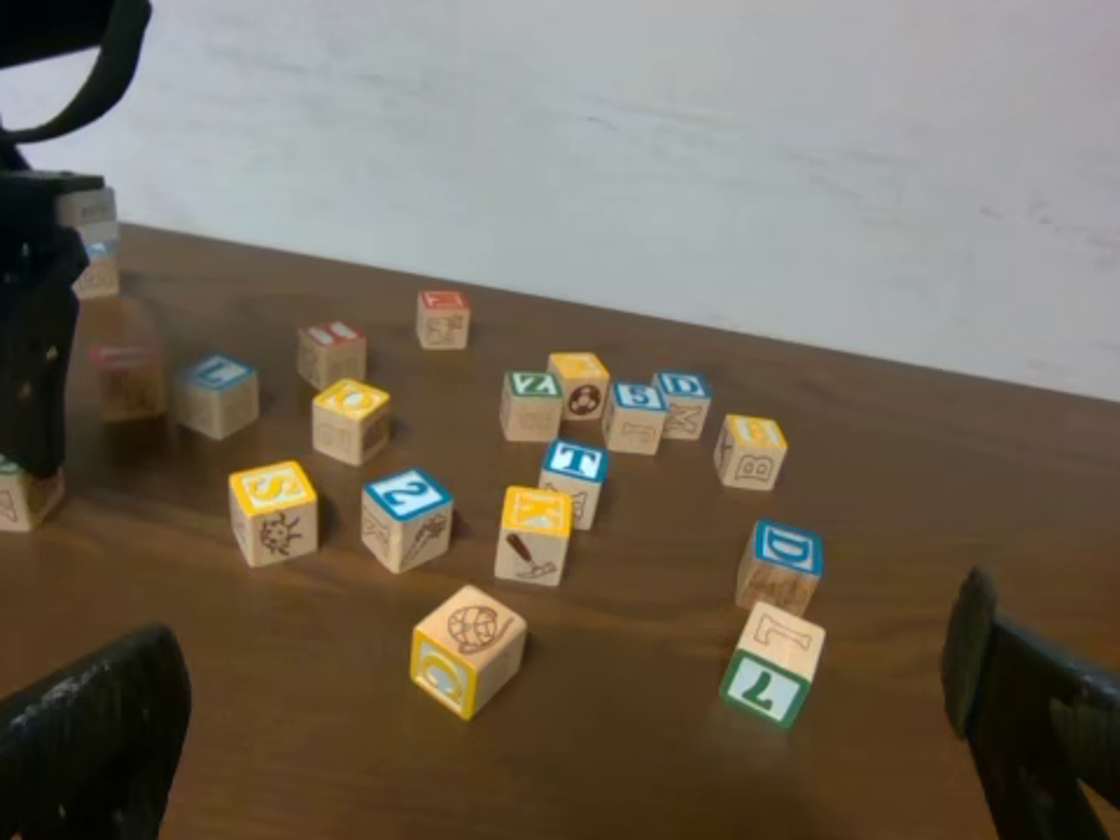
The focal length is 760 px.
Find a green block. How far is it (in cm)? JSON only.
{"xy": [764, 689], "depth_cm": 29.4}
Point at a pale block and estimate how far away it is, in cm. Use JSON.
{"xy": [271, 493], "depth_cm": 31.8}
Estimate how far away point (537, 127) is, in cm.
55.4
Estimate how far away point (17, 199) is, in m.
0.283
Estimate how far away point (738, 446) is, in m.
0.422
